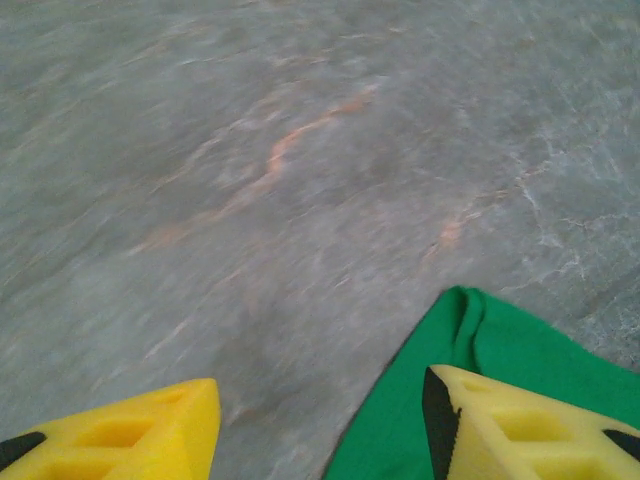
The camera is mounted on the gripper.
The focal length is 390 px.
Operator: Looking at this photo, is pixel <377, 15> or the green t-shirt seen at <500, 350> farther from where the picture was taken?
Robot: I think pixel <377, 15>.
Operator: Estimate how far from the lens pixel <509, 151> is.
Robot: Roughly 25.4 centimeters.
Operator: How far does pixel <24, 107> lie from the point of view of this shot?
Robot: Somewhere near 22.0 centimeters.
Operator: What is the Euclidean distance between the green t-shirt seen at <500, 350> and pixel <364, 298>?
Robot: roughly 8.1 centimeters
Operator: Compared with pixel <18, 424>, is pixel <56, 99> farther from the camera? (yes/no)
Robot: Yes.
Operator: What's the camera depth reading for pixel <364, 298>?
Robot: The camera is 22.3 centimeters from pixel <364, 298>.
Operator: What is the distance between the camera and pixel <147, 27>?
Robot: About 23.9 centimeters.
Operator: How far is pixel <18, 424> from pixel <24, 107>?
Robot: Close to 16.9 centimeters.
